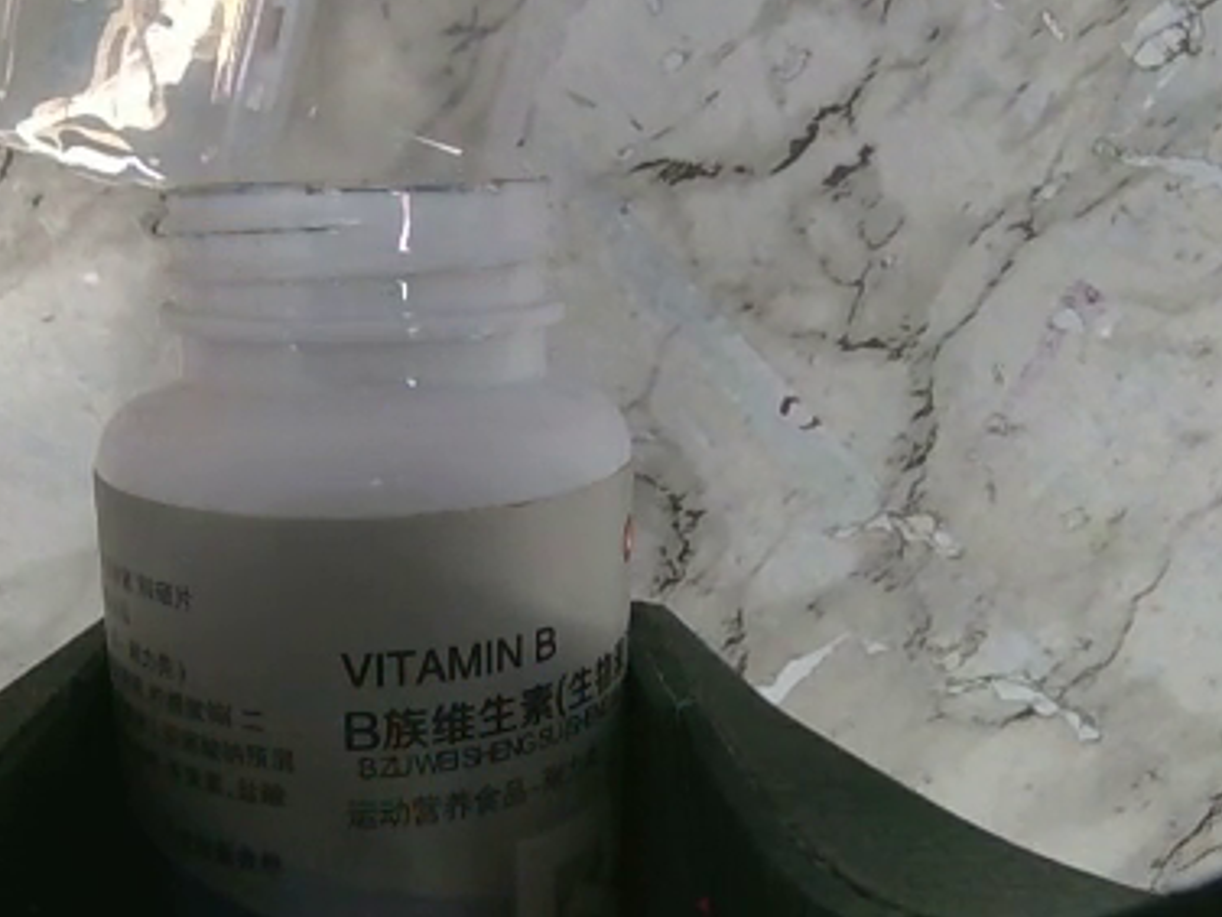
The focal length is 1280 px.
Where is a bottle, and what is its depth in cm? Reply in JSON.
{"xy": [365, 521], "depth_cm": 9.8}
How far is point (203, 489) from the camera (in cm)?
10.1
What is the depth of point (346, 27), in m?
0.150
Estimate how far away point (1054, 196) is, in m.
0.156
